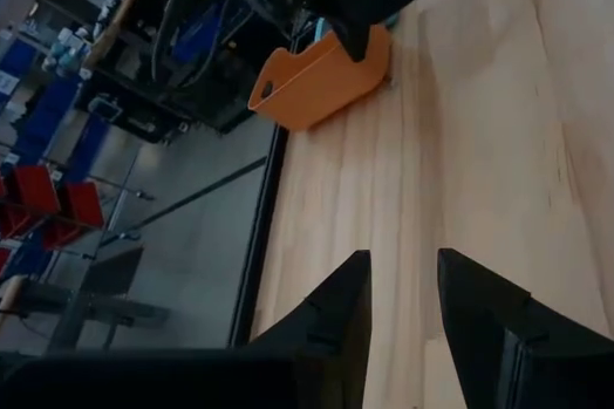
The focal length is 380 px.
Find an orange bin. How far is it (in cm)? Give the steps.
Location: (313, 81)
Edges: (255, 111), (388, 32)
Size in the image = sqrt((388 - 255)^2 + (111 - 32)^2) = 155 px
True size: about 21.0 cm
Distance = focal length * true size / size in the image = 380 * 21.0 / 155 = 51.5 cm
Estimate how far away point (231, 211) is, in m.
2.447
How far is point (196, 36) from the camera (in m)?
2.842
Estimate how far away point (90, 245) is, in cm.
366.1
